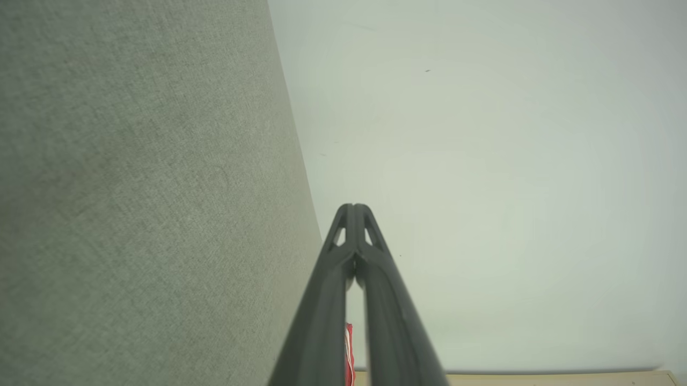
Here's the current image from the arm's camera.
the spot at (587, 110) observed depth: 20 inches.
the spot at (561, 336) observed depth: 32 inches.
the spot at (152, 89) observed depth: 6 inches.
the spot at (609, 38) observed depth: 17 inches.
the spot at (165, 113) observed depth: 6 inches.
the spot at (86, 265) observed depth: 5 inches.
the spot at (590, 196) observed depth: 23 inches.
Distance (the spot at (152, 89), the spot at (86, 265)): 4 inches.
